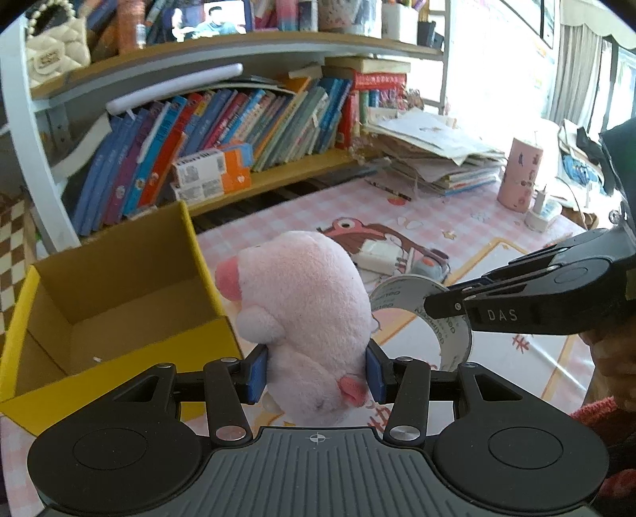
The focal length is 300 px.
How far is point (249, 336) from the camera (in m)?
0.130
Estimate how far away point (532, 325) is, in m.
0.103
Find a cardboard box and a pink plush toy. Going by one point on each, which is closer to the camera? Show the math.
Cardboard box: pixel (127, 302), depth: about 35.2 cm
Pink plush toy: pixel (299, 289), depth: about 12.8 cm
Compare the depths: 12.8 < 35.2
Closer to the camera: pink plush toy
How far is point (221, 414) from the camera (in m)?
0.067
